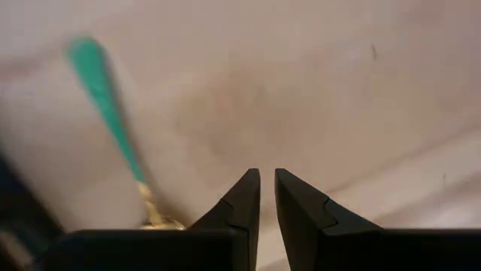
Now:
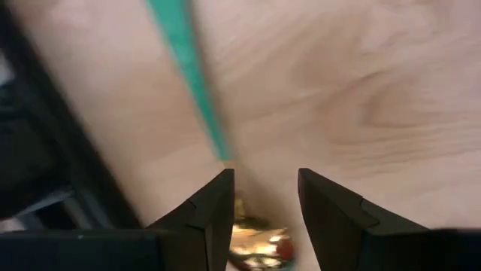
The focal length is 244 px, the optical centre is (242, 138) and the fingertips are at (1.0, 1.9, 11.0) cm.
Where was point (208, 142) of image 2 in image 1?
[129, 171]
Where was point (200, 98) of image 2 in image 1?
[119, 134]
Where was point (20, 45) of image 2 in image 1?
out of view
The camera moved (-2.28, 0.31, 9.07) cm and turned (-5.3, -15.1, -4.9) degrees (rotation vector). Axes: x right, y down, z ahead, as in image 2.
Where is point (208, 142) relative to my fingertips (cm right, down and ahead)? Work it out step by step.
Match in image 1: (129, 171)
Lens distortion: small
With the camera's turn undone = (129, 171) rotated by (5.3, 15.1, 4.9) degrees = (199, 140)
Shift in x = 199 − 208 = -9 px, too small to triangulate
Depth by eye ≈ 13.2 cm
Right of the camera = (x − centre x) × depth / focal length = (208 − 242) × 13.2 / 244 = -1.8 cm
Down from the camera = (y − centre y) × depth / focal length = (142 − 138) × 13.2 / 244 = 0.2 cm
Offset = (right, down, depth) − fingertips = (-1.8, 0.2, 13.2) − (1.0, 1.9, 11.0) = (-2.8, -1.7, 2.2) cm
Between the fingers? no
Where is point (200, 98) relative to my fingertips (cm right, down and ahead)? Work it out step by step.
Match in image 1: (119, 134)
Lens distortion: small
With the camera's turn undone = (119, 134) rotated by (5.3, 15.1, 4.9) degrees = (193, 106)
Shift in y = 106 − 98 = 8 px, too small to triangulate
Depth by eye ≈ 12.5 cm
Right of the camera = (x − centre x) × depth / focal length = (200 − 242) × 12.5 / 244 = -2.2 cm
Down from the camera = (y − centre y) × depth / focal length = (98 − 138) × 12.5 / 244 = -2.0 cm
Offset = (right, down, depth) − fingertips = (-2.2, -2.0, 12.5) − (1.0, 1.9, 11.0) = (-3.2, -3.9, 1.5) cm
Between the fingers? no
